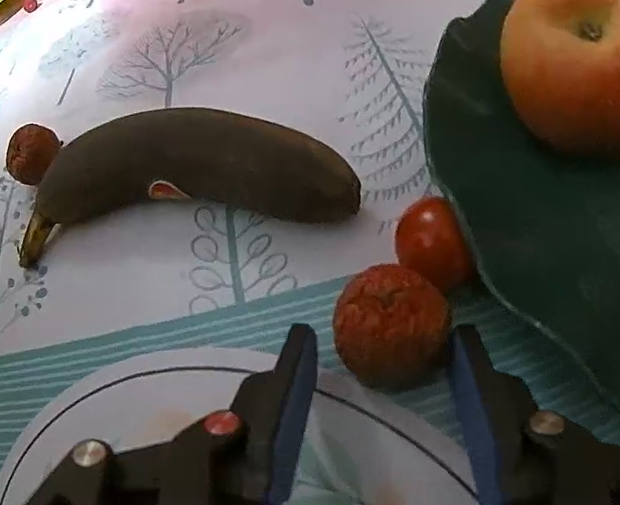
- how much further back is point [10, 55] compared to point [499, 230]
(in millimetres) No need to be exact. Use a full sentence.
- The extra depth of point [10, 55] over point [499, 230] is 208 mm.
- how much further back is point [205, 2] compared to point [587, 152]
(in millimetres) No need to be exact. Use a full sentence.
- The extra depth of point [205, 2] over point [587, 152] is 142 mm.
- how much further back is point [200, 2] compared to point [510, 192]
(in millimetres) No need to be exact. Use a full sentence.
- The extra depth of point [200, 2] over point [510, 192] is 143 mm.
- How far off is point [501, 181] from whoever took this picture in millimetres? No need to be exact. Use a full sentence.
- The range from the camera to point [501, 181] is 132 mm.
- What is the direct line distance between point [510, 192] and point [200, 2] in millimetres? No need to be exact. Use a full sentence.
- Point [510, 192] and point [200, 2] sit about 252 mm from each other.
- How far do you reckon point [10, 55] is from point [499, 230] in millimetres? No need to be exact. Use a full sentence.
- Between point [10, 55] and point [499, 230], the distance is 430 mm.
